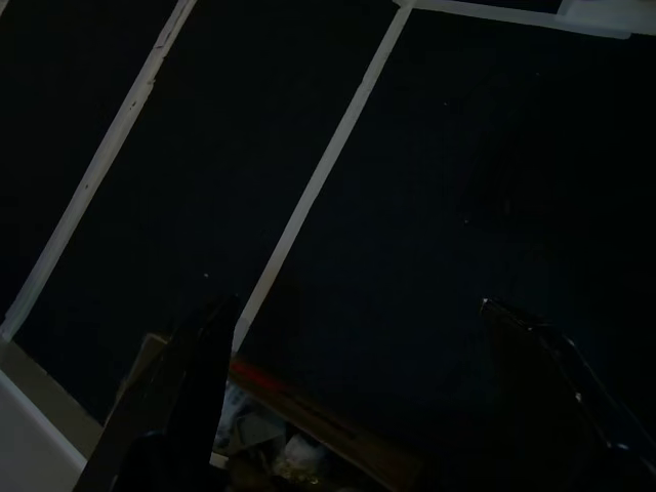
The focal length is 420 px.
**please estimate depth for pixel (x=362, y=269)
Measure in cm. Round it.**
73 centimetres.

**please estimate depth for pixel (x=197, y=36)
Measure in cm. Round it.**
102 centimetres.

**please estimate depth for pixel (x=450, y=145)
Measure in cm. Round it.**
74 centimetres.

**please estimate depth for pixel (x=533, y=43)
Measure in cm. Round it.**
74 centimetres.

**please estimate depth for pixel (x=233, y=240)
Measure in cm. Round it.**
83 centimetres.

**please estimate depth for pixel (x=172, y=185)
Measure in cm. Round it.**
92 centimetres.

